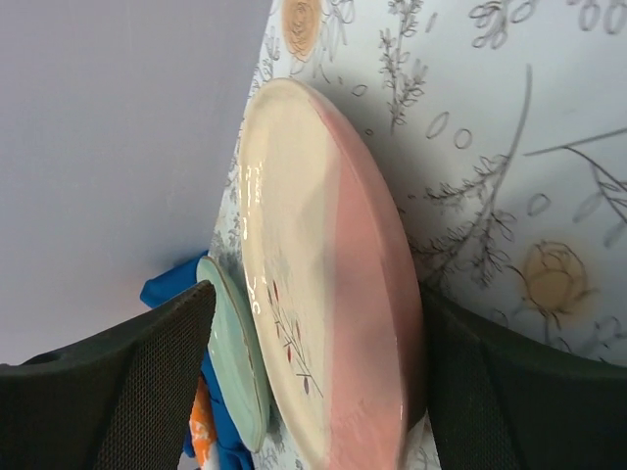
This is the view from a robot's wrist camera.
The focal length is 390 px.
sideways move needed to align with the mint green plate seen at 233,343? 0.085 metres left
How far is it, along the gripper's heading, from the fingertips to the mint green plate seen at 233,343? 0.097 metres
Tell the distance of the fingers tips to the cream-and-pink plate seen at 331,283. 0.035 metres
